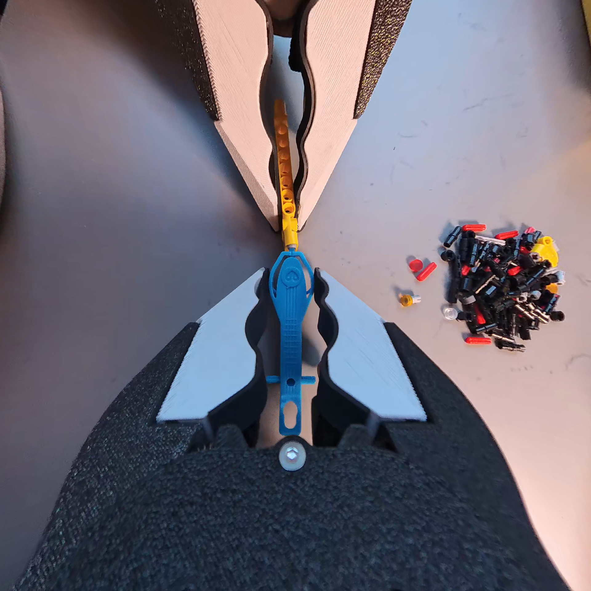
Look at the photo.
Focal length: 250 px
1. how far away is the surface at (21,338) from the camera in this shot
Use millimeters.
134
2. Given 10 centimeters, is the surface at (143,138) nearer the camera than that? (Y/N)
N
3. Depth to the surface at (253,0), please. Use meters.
0.086
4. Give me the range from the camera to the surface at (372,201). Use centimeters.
17.2
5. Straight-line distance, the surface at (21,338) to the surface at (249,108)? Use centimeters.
16.8
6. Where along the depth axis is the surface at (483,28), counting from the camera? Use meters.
0.203
